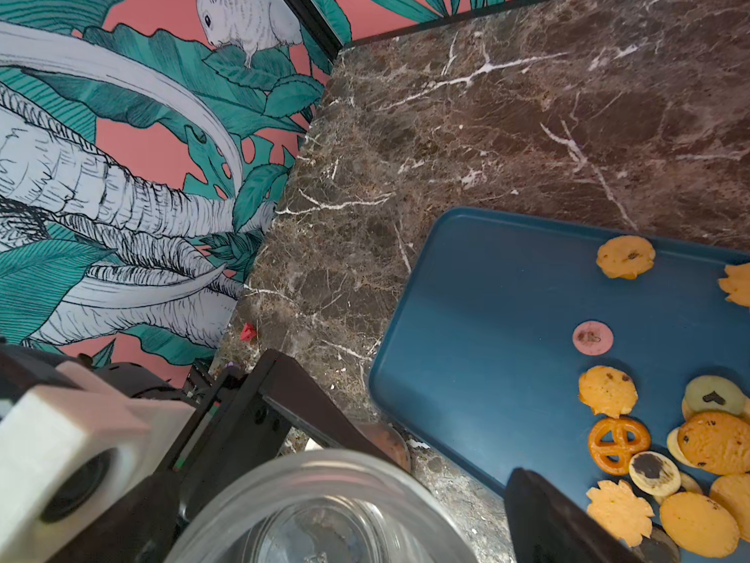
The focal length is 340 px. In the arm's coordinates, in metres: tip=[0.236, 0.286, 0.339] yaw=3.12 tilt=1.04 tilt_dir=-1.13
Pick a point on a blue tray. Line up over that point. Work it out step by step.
Blue tray: pixel (478, 368)
Going straight down, the gripper lands at: (533, 471)
Gap right in the image ≈ -0.036 m
Gap up in the image ≈ 0.098 m
Image right, in the arm's axes = (cos(yaw), sin(yaw)) = (cos(3.12), sin(3.12)) = (-1.000, 0.022)
Image up, in the arm's axes = (-sin(yaw), cos(yaw)) = (-0.022, -1.000)
Move = gap right · image right + gap up · image up = -0.036 · (-1.000, 0.022) + 0.098 · (-0.022, -1.000) = (0.034, -0.099) m
Goal = tip + move = (0.236, 0.286) + (0.034, -0.099) = (0.270, 0.187) m
Length of the move = √(0.034² + (-0.099)²) = 0.105 m
Lined up before the move (within 0.02 m)? 0.105 ≥ 0.02, so no
